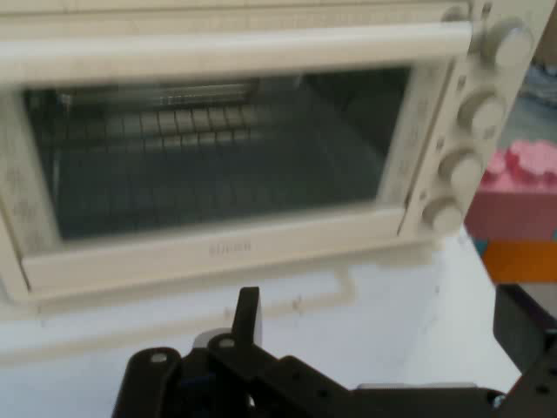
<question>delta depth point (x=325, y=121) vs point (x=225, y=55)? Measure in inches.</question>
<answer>6.0 inches</answer>
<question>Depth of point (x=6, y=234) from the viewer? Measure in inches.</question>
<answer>17.3 inches</answer>
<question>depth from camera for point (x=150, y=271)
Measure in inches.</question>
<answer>20.3 inches</answer>
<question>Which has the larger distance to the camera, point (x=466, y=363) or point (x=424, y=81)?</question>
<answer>point (x=466, y=363)</answer>
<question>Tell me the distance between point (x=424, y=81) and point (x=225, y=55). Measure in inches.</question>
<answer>7.8 inches</answer>
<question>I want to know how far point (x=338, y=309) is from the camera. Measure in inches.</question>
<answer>22.8 inches</answer>
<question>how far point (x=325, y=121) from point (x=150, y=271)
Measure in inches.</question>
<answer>8.8 inches</answer>
